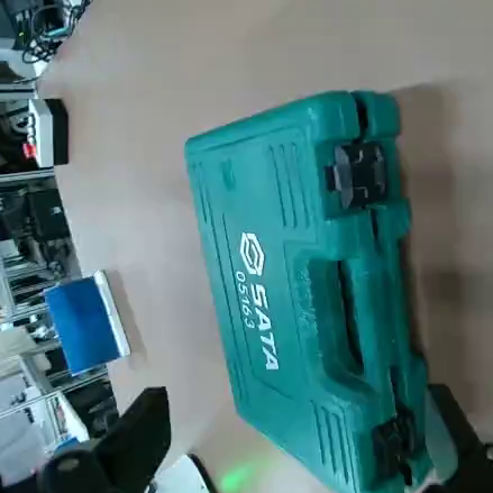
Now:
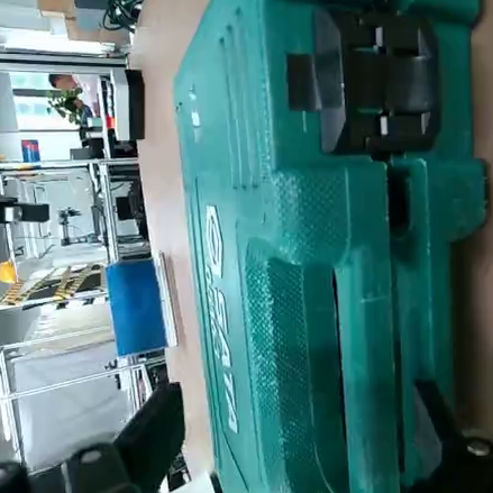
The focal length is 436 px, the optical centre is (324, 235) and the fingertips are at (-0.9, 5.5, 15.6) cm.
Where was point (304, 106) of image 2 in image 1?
[333, 188]
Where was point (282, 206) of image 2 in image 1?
[329, 234]
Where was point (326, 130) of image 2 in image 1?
[343, 199]
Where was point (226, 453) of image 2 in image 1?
[259, 390]
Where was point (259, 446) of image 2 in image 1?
[306, 362]
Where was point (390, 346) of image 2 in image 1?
[377, 294]
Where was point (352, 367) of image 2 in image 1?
[363, 305]
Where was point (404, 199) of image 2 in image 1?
[376, 223]
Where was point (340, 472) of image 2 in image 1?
[351, 365]
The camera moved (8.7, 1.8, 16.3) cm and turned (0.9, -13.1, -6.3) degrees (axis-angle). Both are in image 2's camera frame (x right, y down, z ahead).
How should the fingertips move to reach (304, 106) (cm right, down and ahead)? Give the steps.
Same point in image 1: (333, 188)
Lens distortion: small
Without the rotation = (333, 188) rotated by (-0.9, 13.1, 6.3) degrees = (440, 200)
Shift in x = 440 - 304 = 136 px
Pixels from centre = 440 - 324 = 116 px
Depth = (focal length * move right - pixels from centre * move ahead) / shift = (436 * 8.7 - 116 * 16.3) / 136 = (3793.2 - 1890.8) / 136 = 1902.4 / 136 = 14.0 cm
Right of the camera = (x - centre x) * depth / focal length = (304 - 324) * 14.0 / 436 = -0.6 cm
Down from the camera = (y - centre y) * depth / focal length = (106 - 235) * 14.0 / 436 = -4.1 cm
From the fingertips = (right, down, depth) - fingertips = (-0.6, -4.1, 14.0) - (-0.9, 5.5, 15.6) = (0.3, -9.6, -1.6) cm
Is that point where the fingertips would close? no
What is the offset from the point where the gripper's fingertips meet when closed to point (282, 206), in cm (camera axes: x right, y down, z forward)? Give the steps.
Same point in image 1: (329, 234)
Lens distortion: small
Without the rotation = (329, 234) rotated by (-0.9, 13.1, 6.3) degrees = (430, 247)
Shift in x = 430 - 282 = 148 px
Pixels from centre = 430 - 324 = 106 px
Depth = (focal length * move right - pixels from centre * move ahead) / shift = (436 * 8.7 - 106 * 16.3) / 148 = (3793.2 - 1727.8) / 148 = 2065.4 / 148 = 14.0 cm
Right of the camera = (x - centre x) * depth / focal length = (282 - 324) * 14.0 / 436 = -1.3 cm
Down from the camera = (y - centre y) * depth / focal length = (206 - 235) * 14.0 / 436 = -0.9 cm
From the fingertips = (right, down, depth) - fingertips = (-1.3, -0.9, 14.0) - (-0.9, 5.5, 15.6) = (-0.4, -6.4, -1.6) cm
Is that point where the fingertips would close? no
